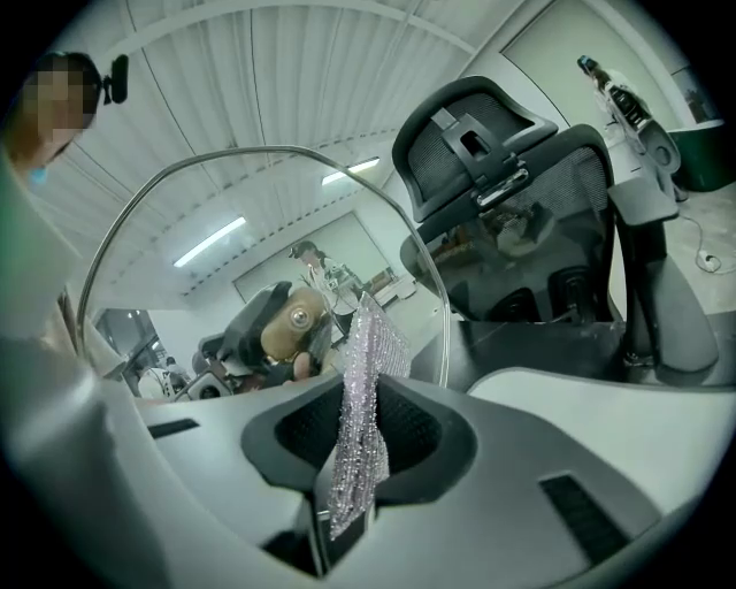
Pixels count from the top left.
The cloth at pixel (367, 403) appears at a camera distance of 9.0cm.
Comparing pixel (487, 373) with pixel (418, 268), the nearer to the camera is pixel (487, 373).
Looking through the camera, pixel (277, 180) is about 203.5cm away.
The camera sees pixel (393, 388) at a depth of 8.1cm.
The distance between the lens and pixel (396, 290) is 391.3cm.
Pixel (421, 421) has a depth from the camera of 6.2cm.
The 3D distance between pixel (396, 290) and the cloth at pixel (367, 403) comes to 388.2cm.
